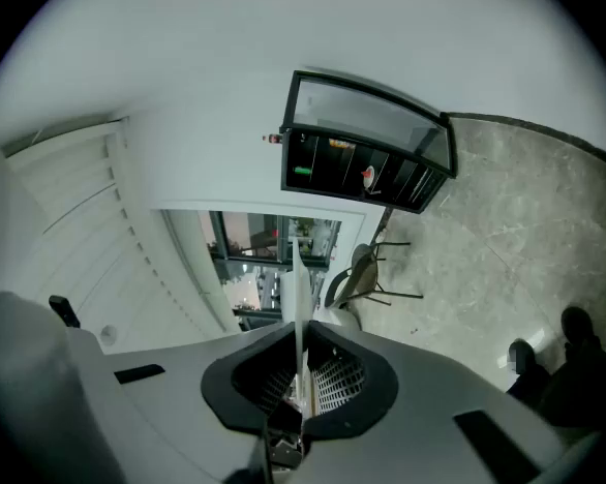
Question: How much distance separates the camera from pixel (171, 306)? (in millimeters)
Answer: 2054 millimeters

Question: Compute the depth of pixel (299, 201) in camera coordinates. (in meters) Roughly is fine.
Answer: 1.32 meters

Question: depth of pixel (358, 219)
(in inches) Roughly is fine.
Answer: 56 inches

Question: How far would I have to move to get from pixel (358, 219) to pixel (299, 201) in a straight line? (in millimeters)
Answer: 578 millimeters

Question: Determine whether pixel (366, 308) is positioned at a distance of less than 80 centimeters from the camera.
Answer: nope

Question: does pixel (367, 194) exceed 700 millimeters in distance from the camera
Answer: yep

